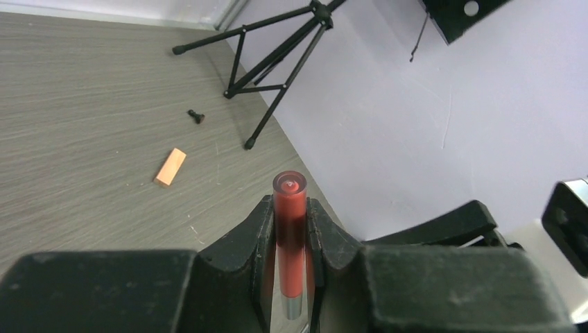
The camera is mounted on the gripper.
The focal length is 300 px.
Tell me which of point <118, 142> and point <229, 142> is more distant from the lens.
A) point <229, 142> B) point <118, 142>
A
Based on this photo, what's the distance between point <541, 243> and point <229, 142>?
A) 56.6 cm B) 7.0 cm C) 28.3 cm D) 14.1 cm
A
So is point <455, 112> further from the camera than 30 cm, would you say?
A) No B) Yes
B
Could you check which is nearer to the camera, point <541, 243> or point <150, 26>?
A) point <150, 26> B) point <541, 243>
B
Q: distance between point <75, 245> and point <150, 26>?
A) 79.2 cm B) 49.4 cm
B
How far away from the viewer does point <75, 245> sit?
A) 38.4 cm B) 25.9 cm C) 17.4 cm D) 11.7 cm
A
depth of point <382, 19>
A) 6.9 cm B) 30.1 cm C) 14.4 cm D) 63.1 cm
D
